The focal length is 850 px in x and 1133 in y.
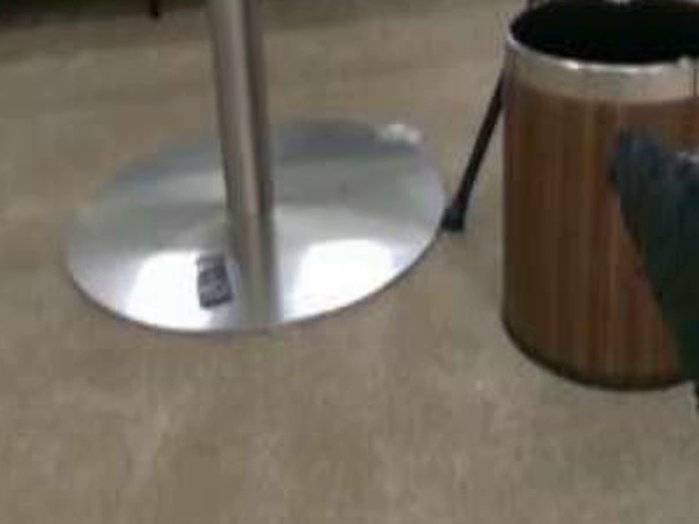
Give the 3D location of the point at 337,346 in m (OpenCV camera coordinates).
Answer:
(-0.019, 0.073, 1.009)

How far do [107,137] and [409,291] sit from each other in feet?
2.308

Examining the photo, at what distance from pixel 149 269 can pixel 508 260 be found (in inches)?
18.45

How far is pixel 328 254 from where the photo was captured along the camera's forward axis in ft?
3.718

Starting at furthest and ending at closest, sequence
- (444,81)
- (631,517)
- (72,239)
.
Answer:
(444,81) > (72,239) > (631,517)

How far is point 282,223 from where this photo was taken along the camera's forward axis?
1.206m

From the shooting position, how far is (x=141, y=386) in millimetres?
963

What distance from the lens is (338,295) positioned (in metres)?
1.061

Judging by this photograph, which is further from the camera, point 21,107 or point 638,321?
point 21,107

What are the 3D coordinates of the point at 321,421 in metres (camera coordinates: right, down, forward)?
(-0.034, 0.124, 0.909)

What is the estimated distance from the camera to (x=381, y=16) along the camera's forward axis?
1.936 meters

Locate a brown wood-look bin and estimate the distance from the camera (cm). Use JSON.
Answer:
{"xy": [577, 211], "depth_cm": 88.3}

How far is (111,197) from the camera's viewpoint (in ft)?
4.308

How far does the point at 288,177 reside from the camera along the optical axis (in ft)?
4.301

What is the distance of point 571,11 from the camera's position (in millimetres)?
1008

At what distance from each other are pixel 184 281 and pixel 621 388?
523mm

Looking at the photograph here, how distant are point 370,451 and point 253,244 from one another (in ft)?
1.200

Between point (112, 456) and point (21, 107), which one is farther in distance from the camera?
point (21, 107)
